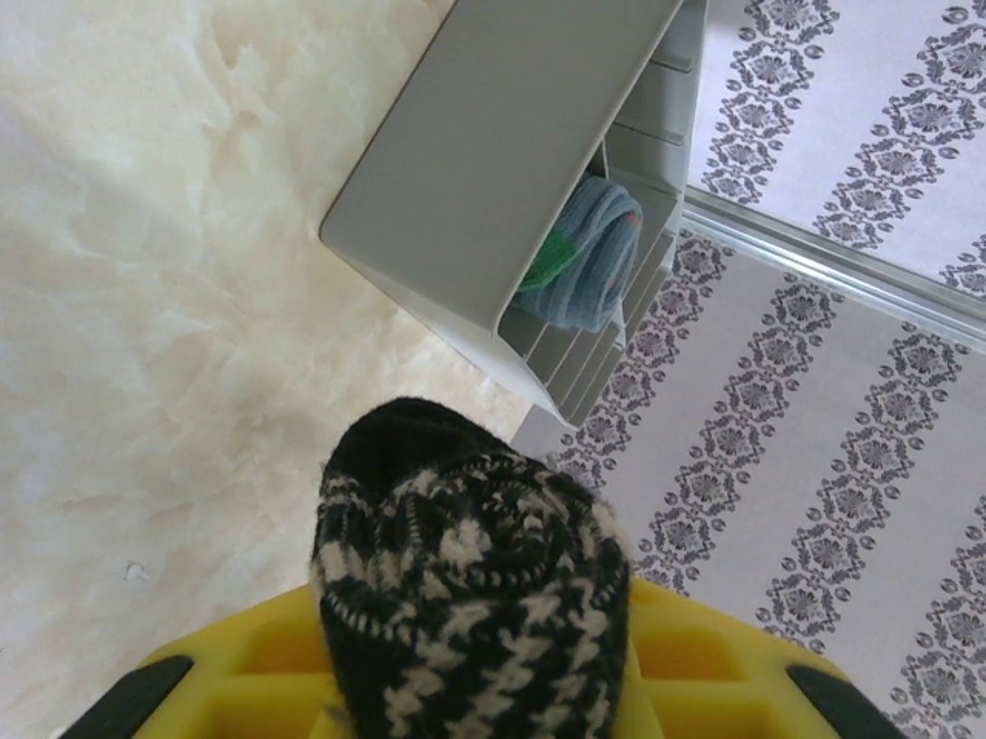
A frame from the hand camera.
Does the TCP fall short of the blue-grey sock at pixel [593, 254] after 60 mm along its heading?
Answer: yes
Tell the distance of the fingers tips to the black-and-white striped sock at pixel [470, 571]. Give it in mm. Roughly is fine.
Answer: around 39 mm
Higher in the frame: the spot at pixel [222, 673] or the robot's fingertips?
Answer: the robot's fingertips
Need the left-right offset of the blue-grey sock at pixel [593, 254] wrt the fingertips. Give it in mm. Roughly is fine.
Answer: right 38 mm
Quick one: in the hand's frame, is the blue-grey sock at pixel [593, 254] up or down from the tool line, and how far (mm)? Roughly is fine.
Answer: up 15 mm
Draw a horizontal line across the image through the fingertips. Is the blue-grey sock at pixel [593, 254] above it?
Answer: yes
